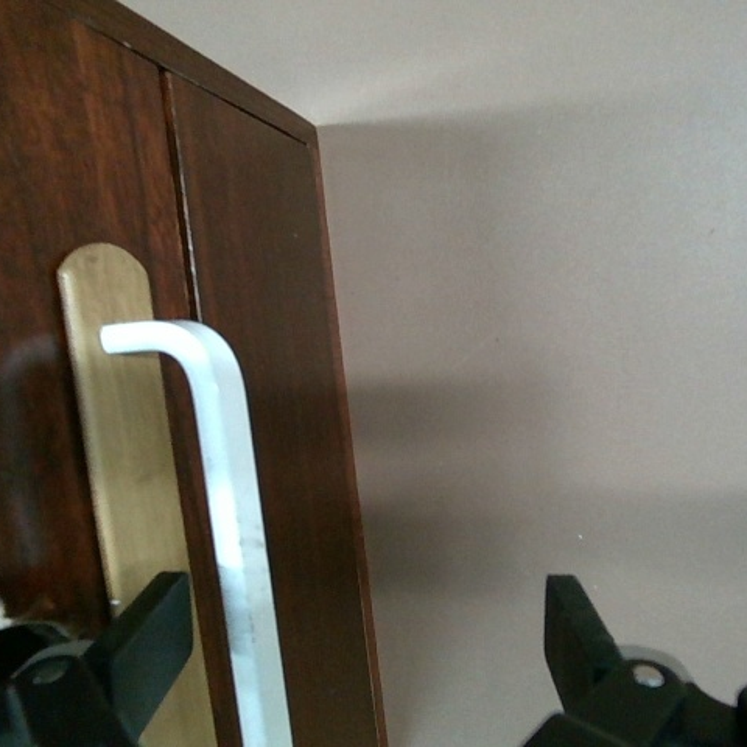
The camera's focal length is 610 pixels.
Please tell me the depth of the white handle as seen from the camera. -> 5.7 inches
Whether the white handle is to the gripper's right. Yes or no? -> no
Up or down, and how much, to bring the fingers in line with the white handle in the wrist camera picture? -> up by 2.7 inches
